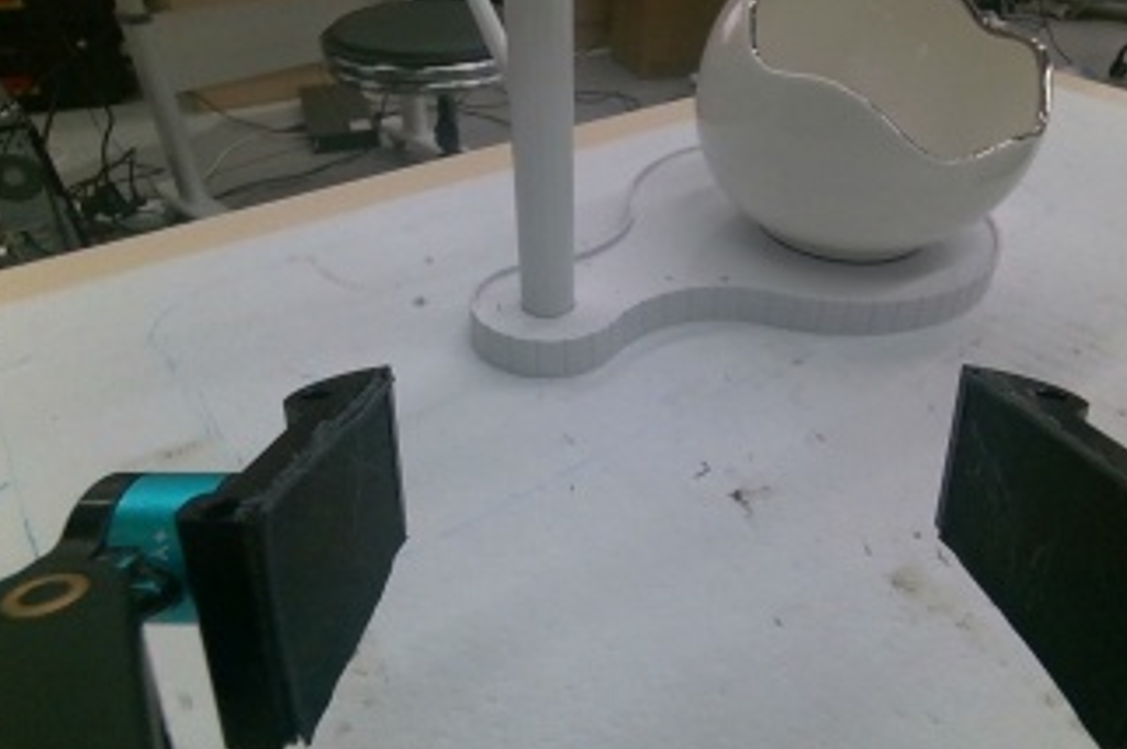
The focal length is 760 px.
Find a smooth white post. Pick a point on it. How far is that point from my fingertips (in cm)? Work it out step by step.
Where the fingertips would meet: at (670, 456), depth ~ 11.4 cm
Smooth white post: at (537, 190), depth ~ 25.4 cm
Forward = object depth - fingertip depth = 25.4 - 11.4 = 14.0 cm
Right of the fingertips ~ -3.3 cm
Down from the fingertips ~ -8.0 cm
Total distance = sqrt(forward**2 + right**2 + down**2) = sqrt(14.0**2 + (-3.3)**2 + (-8.0)**2) = 16.5 cm
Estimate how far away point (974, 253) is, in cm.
33.1
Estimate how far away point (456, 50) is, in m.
0.982
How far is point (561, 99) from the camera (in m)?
0.238
